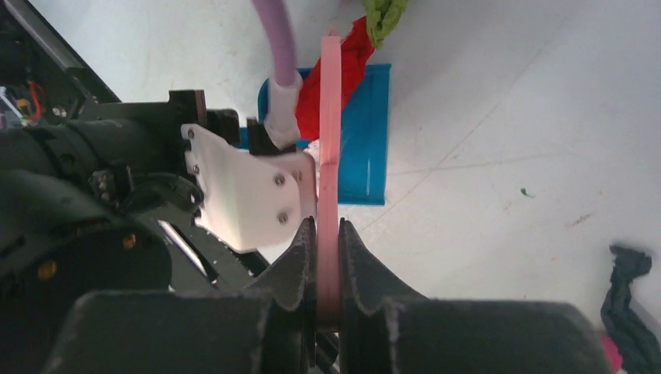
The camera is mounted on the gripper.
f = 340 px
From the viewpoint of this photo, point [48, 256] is 0.088 m away.
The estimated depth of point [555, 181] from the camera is 0.270 m.
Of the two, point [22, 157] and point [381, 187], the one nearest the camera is point [22, 157].
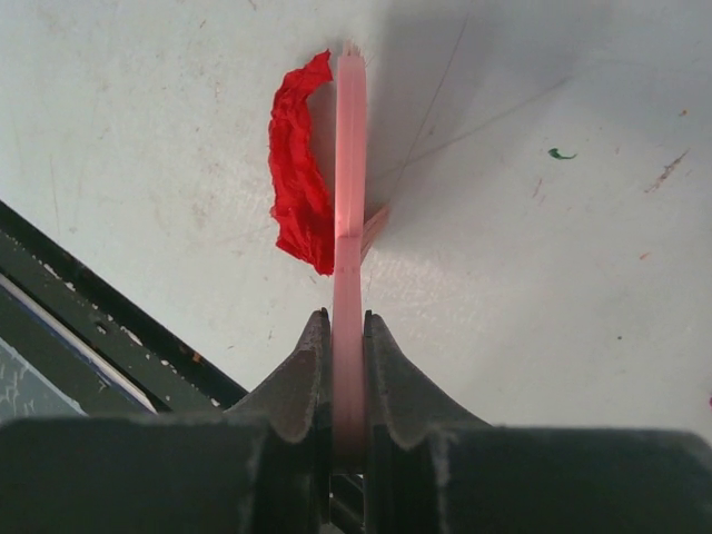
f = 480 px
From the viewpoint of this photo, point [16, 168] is 0.396 m away.
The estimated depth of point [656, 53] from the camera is 0.203 m.
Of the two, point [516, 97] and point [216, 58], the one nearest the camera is point [516, 97].
